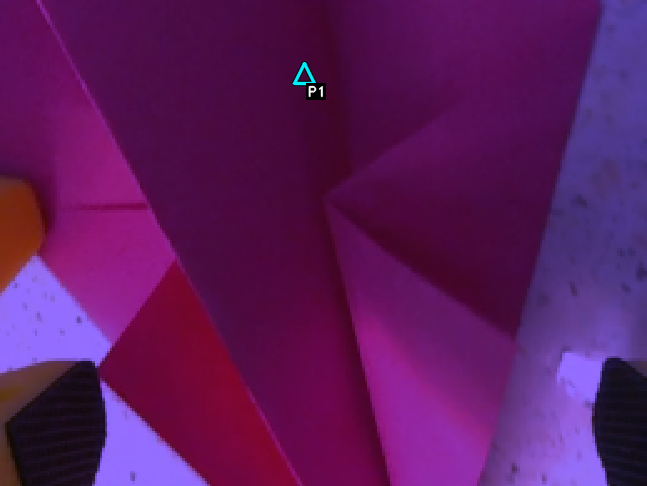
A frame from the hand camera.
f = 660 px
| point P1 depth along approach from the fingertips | 0.04 m |
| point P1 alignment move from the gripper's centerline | Left 0.01 m and up 0.03 m |
